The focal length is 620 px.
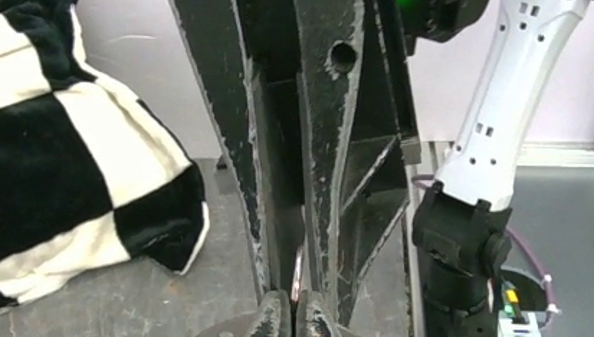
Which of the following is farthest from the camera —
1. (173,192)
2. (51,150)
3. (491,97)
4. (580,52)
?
(580,52)

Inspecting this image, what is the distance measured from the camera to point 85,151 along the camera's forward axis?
684 millimetres

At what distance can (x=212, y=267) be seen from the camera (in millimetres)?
722

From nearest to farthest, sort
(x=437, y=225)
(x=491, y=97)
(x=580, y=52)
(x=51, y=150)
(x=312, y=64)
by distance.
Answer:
(x=312, y=64) < (x=491, y=97) < (x=437, y=225) < (x=51, y=150) < (x=580, y=52)

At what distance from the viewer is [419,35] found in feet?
1.023

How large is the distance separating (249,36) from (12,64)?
55.3cm

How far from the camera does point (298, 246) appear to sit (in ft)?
0.624

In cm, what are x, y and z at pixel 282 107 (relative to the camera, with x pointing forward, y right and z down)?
(20.5, -0.5, -1.9)

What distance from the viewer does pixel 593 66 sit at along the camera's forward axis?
32.32 inches

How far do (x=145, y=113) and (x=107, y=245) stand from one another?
0.162 m

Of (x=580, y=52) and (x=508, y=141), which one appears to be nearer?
(x=508, y=141)

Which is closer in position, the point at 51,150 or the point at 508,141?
the point at 508,141

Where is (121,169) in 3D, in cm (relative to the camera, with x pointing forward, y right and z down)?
(71.0, -19.9, 0.2)

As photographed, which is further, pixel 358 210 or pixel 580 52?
pixel 580 52

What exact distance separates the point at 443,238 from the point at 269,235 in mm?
426

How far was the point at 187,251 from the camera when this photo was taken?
0.722m

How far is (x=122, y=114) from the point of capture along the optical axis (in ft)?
2.419

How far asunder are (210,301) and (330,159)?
1.756 feet

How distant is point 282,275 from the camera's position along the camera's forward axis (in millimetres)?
171

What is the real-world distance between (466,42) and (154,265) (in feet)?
1.593

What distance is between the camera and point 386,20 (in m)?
0.212

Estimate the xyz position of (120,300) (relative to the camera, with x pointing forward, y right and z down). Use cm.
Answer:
(68.4, -19.7, 14.7)

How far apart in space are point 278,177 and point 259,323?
7.3 centimetres
